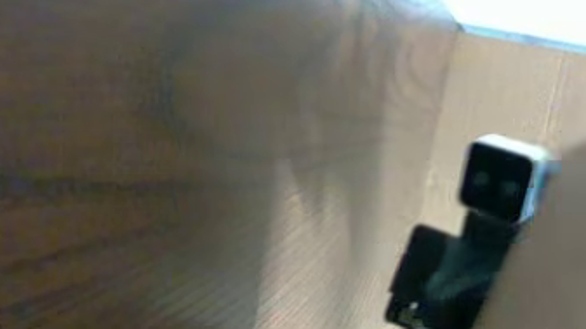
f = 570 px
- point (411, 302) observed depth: 324 mm
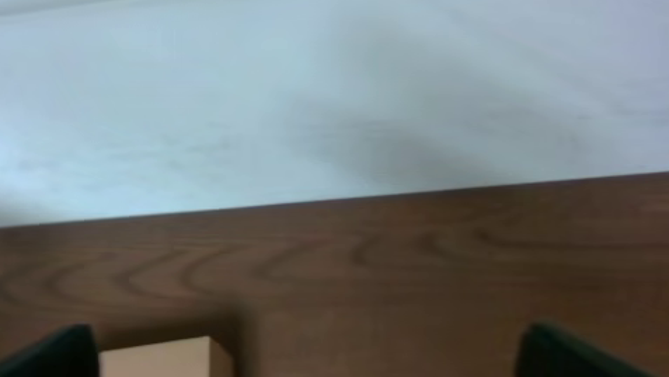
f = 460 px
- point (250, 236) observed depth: 655 mm
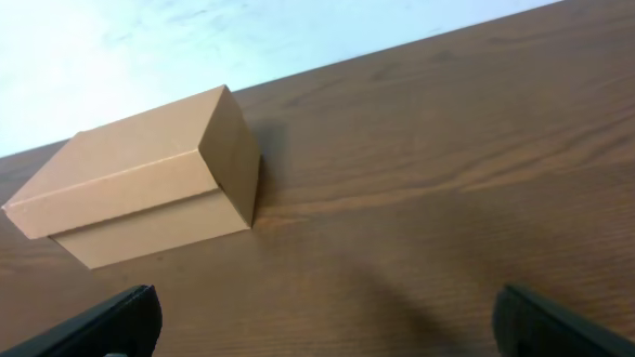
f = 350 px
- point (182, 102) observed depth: 390 mm
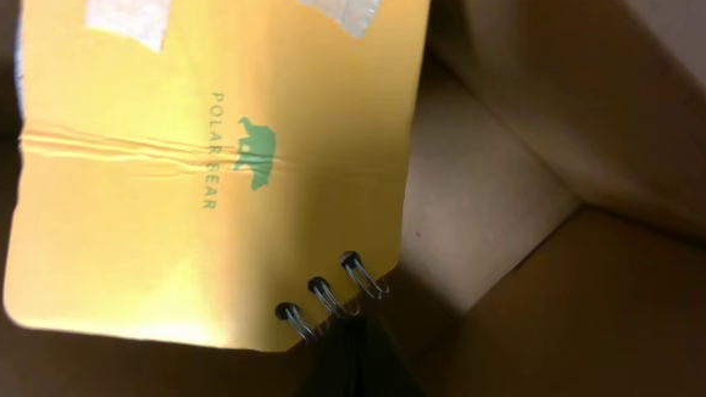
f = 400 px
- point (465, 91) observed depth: 163 mm
